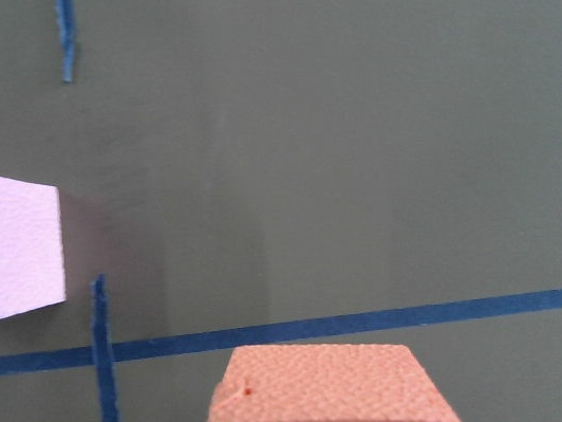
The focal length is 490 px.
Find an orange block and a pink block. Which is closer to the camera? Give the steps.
Orange block: at (331, 397), depth ≈ 11.5 cm
Pink block: at (4, 249), depth ≈ 20.8 cm
Comparison: 11.5 < 20.8
Closer: orange block
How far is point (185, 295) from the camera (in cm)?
25.7
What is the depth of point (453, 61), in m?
0.264
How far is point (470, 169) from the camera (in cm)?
26.1
